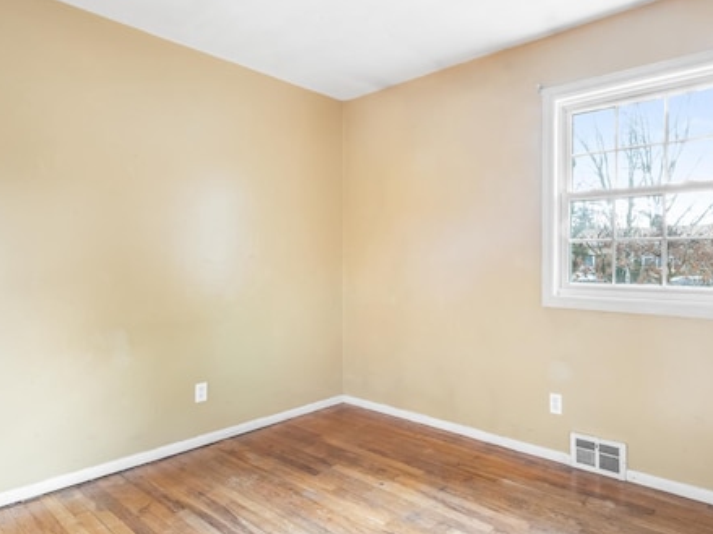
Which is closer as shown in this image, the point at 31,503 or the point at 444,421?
the point at 31,503

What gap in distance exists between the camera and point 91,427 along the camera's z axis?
2844 millimetres

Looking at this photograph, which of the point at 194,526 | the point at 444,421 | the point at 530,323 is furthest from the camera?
the point at 444,421

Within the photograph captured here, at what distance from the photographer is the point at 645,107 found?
7.92ft

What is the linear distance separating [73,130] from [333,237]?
193 cm

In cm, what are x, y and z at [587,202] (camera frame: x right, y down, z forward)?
(142, -40, 263)

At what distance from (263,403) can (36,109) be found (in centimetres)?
230

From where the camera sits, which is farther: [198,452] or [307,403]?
[307,403]

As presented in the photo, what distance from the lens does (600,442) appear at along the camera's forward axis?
97.7 inches

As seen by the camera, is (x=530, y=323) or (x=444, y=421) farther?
(x=444, y=421)

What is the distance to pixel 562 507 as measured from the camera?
219cm

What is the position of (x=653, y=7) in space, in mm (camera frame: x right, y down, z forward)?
(1601, -1401, 2265)

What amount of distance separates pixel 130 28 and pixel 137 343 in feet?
6.22

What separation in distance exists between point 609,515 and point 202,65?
11.8ft

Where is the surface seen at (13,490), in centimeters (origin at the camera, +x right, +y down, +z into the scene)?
(-171, 114, 260)

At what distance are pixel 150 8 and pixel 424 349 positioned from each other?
109 inches

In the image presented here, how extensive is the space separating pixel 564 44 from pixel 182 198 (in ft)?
8.53

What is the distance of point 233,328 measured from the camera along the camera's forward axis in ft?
11.3

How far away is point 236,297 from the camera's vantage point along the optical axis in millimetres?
3456

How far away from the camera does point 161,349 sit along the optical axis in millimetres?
3115

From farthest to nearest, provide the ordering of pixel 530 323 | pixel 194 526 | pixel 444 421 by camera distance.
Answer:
pixel 444 421 → pixel 530 323 → pixel 194 526

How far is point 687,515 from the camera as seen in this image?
2008 mm

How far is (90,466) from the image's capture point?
9.29 feet
